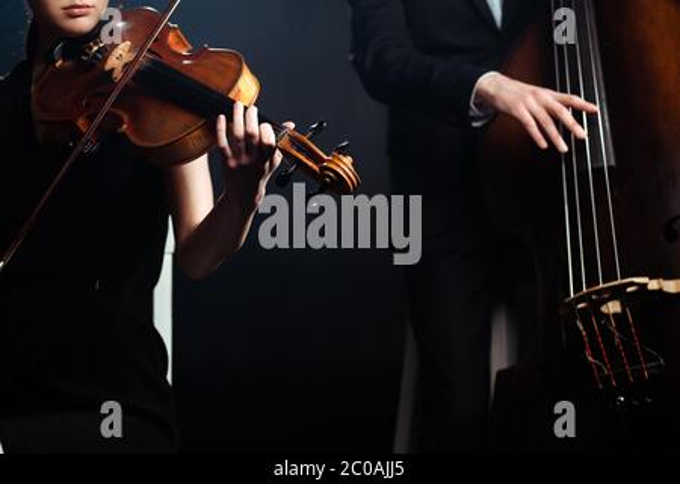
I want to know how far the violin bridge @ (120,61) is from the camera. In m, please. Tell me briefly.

Approximately 1.93 meters.

